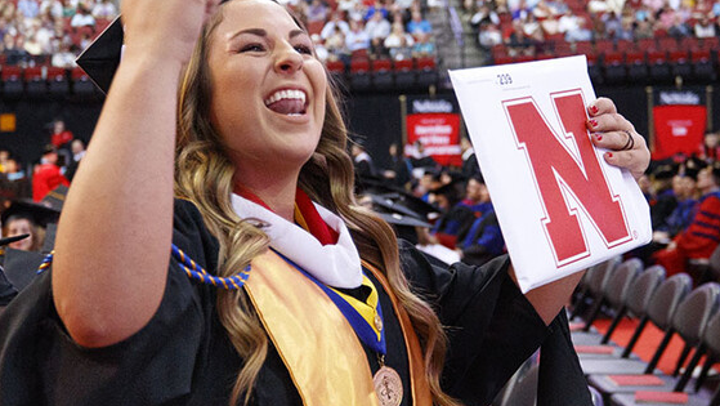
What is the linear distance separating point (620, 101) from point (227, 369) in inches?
674

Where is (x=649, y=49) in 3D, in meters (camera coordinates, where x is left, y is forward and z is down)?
(-4.84, 19.23, -2.56)

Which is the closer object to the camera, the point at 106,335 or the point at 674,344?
the point at 106,335

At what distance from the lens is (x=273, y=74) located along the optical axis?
1.43 meters

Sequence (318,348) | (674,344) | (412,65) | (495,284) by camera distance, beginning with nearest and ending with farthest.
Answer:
(318,348) → (495,284) → (674,344) → (412,65)

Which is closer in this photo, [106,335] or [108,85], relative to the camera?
[106,335]

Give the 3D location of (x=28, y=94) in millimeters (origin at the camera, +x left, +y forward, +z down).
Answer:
(5218, 18982, -1694)

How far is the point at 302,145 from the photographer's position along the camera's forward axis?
141cm

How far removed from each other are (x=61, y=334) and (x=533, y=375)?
2890mm

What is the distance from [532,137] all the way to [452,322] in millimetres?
278

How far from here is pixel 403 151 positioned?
61.0 ft

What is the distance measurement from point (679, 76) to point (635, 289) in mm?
12770

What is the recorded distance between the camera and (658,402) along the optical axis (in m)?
5.18

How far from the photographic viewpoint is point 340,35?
20.8 meters

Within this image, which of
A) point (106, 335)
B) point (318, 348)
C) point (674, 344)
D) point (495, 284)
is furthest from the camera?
point (674, 344)

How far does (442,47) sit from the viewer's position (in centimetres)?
2117

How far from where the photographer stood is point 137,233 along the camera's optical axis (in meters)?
1.07

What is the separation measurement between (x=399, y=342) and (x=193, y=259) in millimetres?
338

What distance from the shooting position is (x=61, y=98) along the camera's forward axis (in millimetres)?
19099

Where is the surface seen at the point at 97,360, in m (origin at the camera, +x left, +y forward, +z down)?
(0.24, 1.08, 0.14)

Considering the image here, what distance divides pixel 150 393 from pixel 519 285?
535 millimetres

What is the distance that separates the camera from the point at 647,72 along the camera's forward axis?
18.8 m
